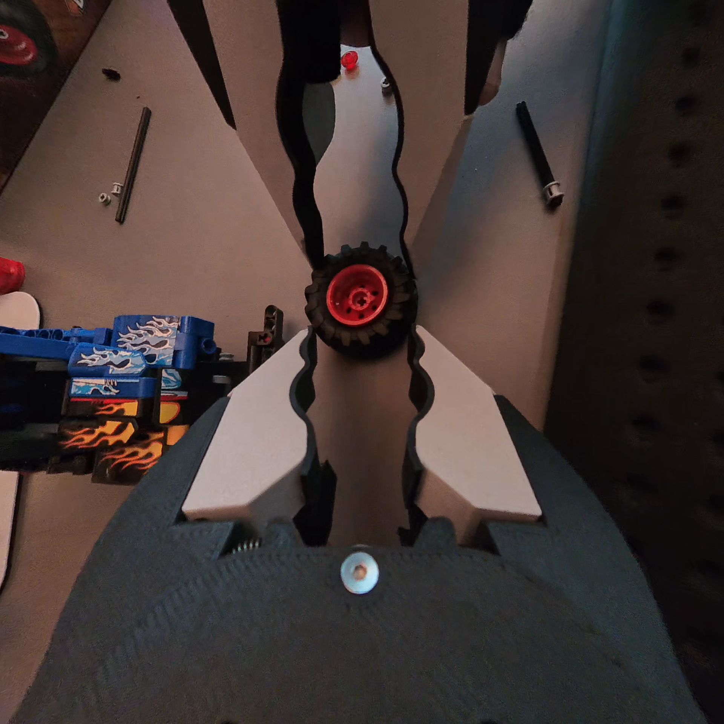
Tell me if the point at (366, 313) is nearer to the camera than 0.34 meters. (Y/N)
Y
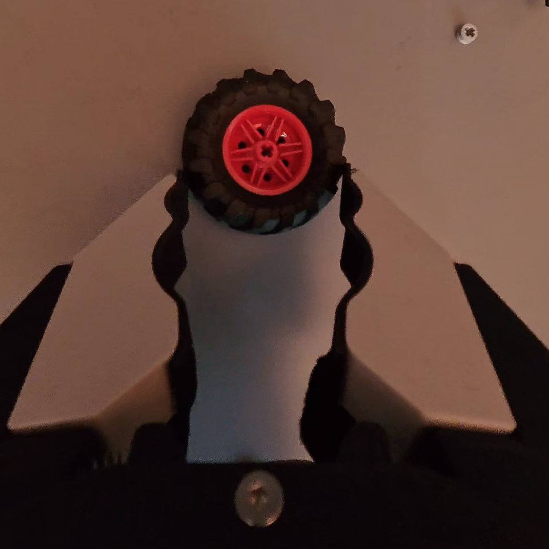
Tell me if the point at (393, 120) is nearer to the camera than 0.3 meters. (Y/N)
Y
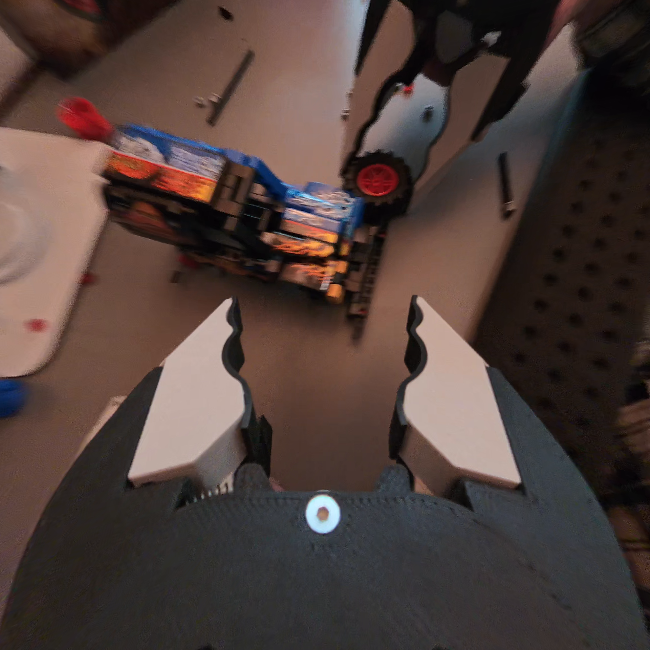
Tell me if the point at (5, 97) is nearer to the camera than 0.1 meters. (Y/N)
N
